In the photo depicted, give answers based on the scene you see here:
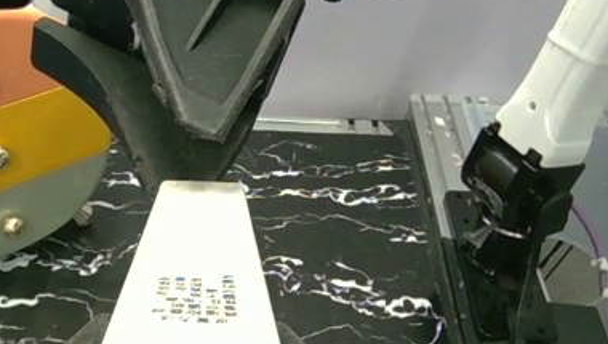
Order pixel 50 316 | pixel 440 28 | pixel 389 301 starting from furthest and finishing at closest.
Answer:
1. pixel 440 28
2. pixel 389 301
3. pixel 50 316

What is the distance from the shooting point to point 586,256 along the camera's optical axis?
719 mm

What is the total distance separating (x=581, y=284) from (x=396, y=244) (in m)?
0.175

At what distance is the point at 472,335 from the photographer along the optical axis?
2.061 ft

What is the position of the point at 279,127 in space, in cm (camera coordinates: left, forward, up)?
(3.3, 86.6, 5.3)

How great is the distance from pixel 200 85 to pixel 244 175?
567 mm

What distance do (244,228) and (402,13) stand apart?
2.364 ft

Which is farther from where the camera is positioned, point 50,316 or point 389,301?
point 389,301

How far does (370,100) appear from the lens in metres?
0.923

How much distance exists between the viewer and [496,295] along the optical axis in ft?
2.137

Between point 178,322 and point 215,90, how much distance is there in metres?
0.116

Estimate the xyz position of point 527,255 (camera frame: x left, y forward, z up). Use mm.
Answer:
(-195, 641, -76)

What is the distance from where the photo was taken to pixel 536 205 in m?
0.600

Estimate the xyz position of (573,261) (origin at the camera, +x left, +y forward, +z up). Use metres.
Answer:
(-0.260, 0.711, -0.090)

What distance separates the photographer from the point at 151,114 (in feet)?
0.835

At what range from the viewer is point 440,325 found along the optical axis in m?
0.634

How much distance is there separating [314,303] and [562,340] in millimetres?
219

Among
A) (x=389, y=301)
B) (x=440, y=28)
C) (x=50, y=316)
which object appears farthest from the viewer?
(x=440, y=28)

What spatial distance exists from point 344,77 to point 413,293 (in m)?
0.335

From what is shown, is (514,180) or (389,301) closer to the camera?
(514,180)

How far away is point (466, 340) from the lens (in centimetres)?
62.5

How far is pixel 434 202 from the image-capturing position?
30.41 inches

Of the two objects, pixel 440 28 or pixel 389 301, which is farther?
pixel 440 28
